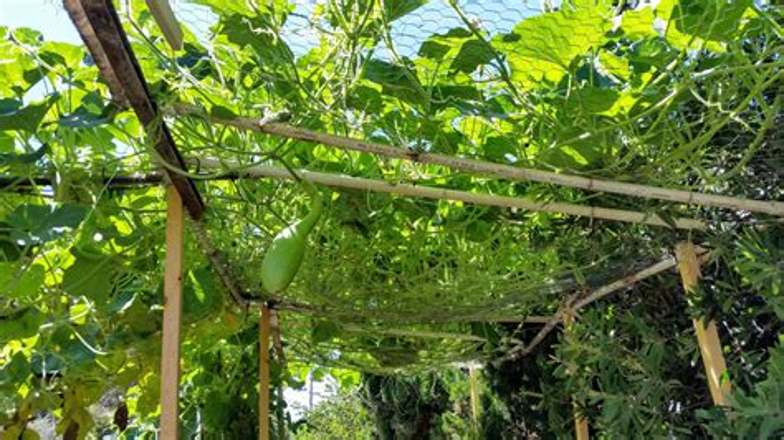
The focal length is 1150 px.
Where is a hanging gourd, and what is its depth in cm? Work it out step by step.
Position in the image: (290, 247)
Opposite edges: (268, 291), (318, 191)
Size in pixels = sqrt((318 - 268)**2 + (291 - 191)**2) = 112 px
Physical size ~ 30.0 cm
Distance = focal length * physical size / size in pixels = 1150 * 30.0 / 112 = 308.0 cm
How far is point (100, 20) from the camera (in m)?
2.80
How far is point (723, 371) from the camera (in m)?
4.31
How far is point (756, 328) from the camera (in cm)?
437.9
